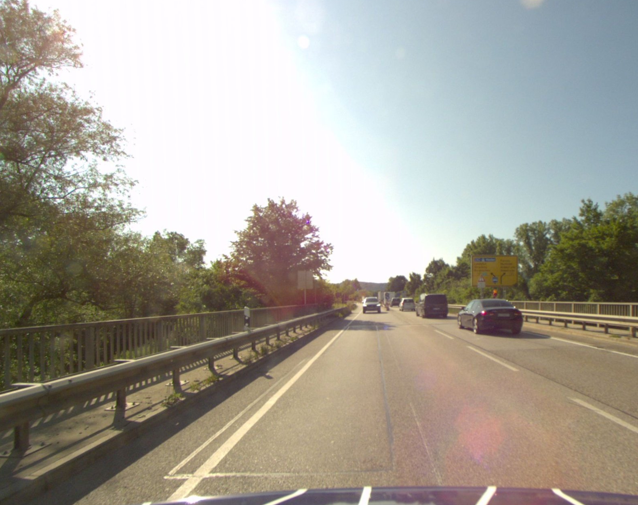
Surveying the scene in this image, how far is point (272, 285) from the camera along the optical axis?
30870 mm

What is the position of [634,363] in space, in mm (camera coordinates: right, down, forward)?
(7431, 2533, 7459)

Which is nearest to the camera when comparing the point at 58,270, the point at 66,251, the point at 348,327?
the point at 66,251

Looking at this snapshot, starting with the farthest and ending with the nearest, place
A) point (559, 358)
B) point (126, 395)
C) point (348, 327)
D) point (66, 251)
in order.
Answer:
point (348, 327)
point (66, 251)
point (559, 358)
point (126, 395)

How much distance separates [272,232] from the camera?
2954 centimetres

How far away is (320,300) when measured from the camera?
31.1 meters

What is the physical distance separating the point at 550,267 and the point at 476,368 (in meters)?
22.3

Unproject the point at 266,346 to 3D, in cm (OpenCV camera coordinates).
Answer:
(-157, 292, 1141)

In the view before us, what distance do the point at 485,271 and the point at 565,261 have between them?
234 inches

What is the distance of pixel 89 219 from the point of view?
522 inches

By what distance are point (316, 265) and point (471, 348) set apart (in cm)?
1957

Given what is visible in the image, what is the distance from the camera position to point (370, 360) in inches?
368

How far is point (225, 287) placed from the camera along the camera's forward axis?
2715 cm

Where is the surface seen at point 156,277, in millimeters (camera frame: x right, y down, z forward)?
(-4324, 747, 10748)

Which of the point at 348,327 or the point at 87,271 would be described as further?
the point at 348,327

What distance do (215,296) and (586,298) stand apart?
2522cm

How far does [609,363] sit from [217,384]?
8.65 m

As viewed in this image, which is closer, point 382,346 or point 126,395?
point 126,395

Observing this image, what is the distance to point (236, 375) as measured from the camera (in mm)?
7492

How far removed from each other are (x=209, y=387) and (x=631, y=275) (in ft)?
86.3

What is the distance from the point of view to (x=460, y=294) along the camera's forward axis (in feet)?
125

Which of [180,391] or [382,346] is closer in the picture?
[180,391]

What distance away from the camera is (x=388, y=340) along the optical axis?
13.3 metres
